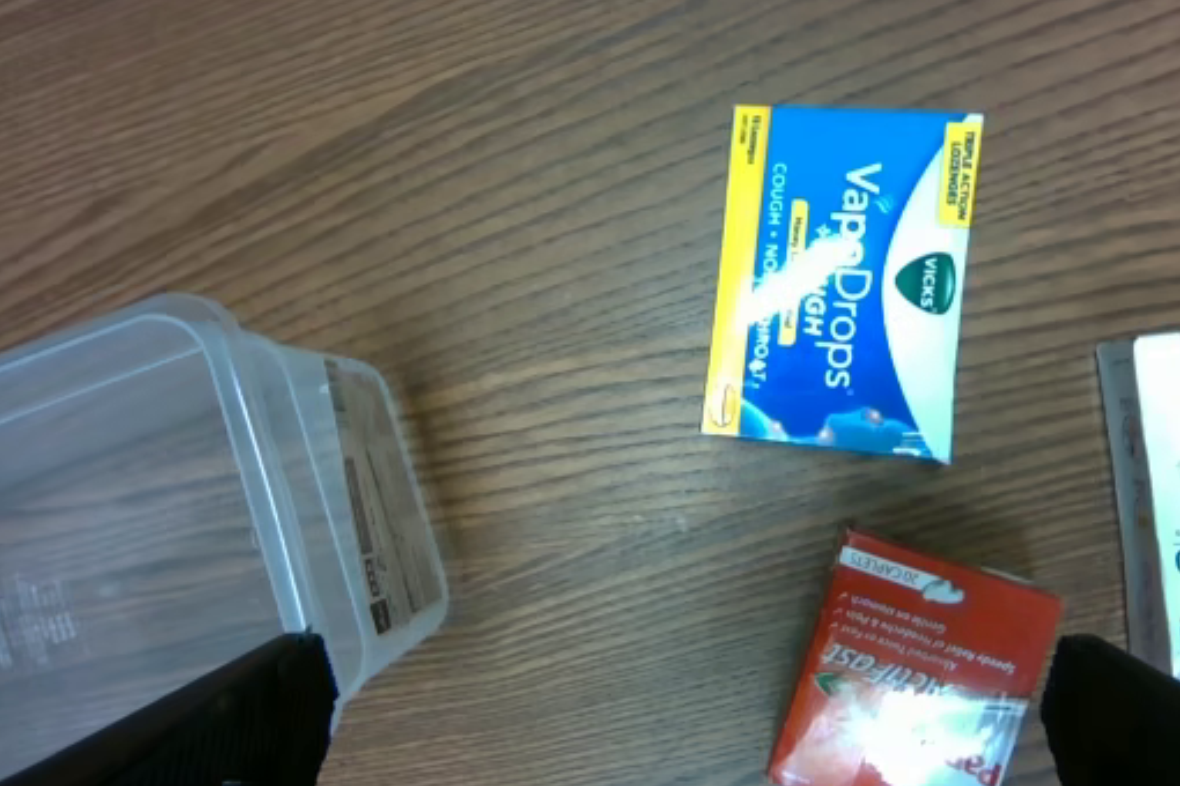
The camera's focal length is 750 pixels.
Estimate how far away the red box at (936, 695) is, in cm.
22.5
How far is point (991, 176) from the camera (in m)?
0.263
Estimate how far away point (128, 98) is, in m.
0.319
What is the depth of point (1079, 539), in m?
0.256
